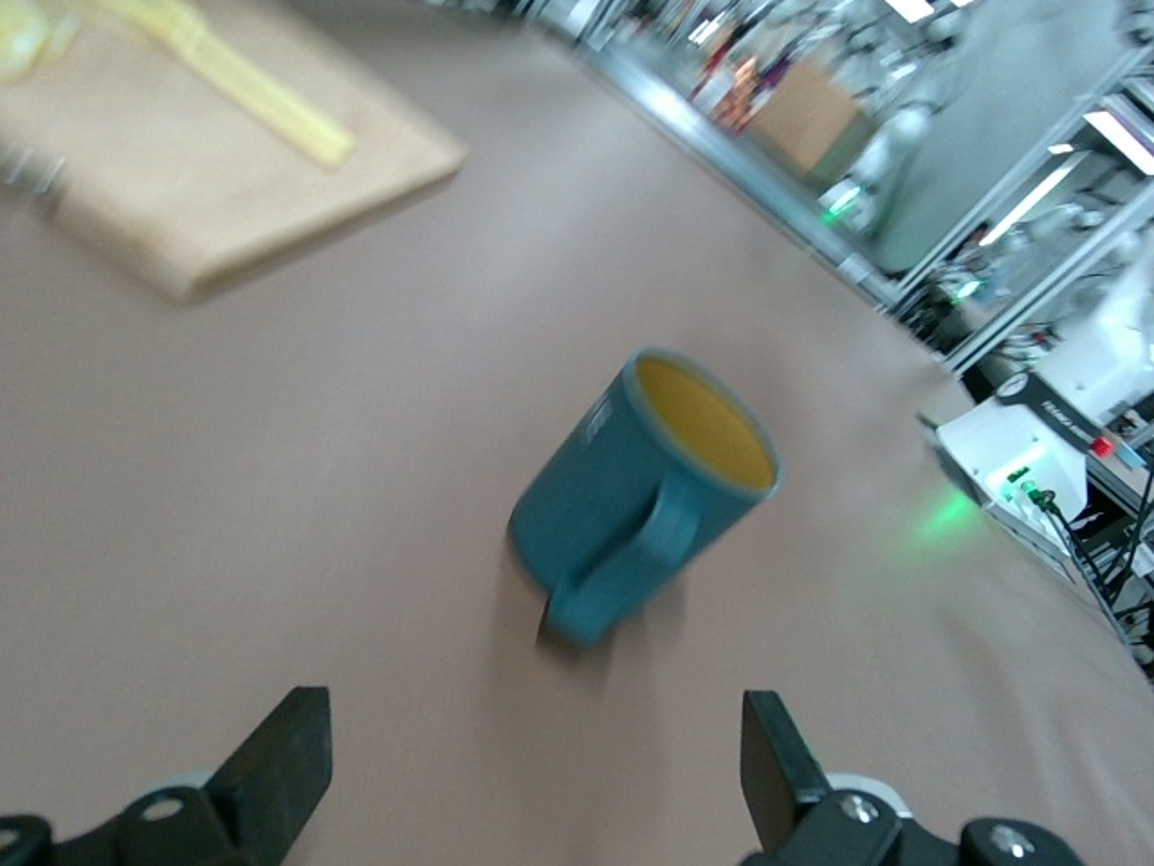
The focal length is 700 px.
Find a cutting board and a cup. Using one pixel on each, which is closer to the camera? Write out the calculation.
Cutting board: at (190, 193), depth ~ 31.9 cm
Cup: at (668, 460), depth ~ 25.1 cm
Compare the depths: 25.1 < 31.9
Closer: cup
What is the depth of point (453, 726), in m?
0.233
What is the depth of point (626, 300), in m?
0.616
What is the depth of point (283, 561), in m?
0.237
